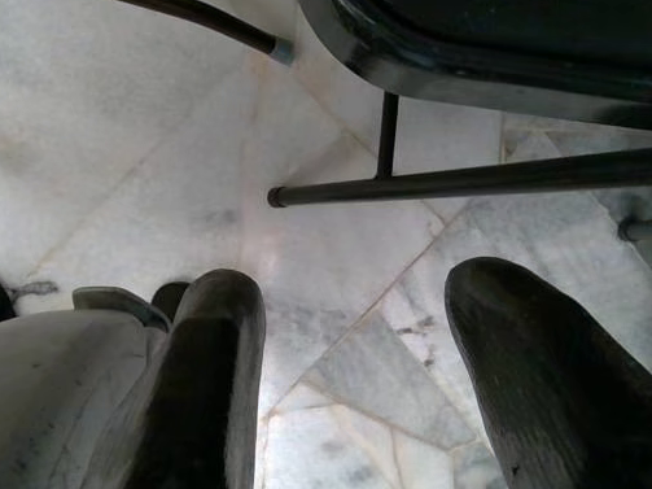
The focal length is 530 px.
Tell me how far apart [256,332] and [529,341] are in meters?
0.042

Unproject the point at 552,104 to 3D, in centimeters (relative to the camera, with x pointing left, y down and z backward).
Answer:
(-10.5, -6.5, -24.9)

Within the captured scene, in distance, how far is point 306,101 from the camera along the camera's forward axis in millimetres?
629

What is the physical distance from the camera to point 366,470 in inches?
25.62

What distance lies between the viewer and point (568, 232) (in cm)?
68.6

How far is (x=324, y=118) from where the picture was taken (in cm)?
63.3

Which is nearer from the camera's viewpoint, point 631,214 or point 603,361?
point 603,361

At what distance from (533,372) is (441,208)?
600 mm

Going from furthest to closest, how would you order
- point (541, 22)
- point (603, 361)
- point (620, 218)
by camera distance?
point (620, 218)
point (541, 22)
point (603, 361)

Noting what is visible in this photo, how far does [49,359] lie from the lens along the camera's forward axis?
169 millimetres

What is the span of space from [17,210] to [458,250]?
52.9 centimetres

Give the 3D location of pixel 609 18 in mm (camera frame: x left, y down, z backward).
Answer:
(-117, -93, -224)

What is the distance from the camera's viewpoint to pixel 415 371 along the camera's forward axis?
656 millimetres

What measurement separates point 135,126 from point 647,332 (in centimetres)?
69.9

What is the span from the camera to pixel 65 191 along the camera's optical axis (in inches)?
23.45

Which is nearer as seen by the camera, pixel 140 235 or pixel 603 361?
pixel 603 361

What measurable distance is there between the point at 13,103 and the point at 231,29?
0.882 feet

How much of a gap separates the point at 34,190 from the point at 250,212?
0.252 meters

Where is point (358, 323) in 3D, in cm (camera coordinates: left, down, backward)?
(-3.9, 9.7, -64.7)

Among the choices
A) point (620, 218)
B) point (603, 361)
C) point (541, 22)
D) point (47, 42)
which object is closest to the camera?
point (603, 361)

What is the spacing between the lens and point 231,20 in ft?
1.815

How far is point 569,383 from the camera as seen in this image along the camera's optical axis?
0.066m
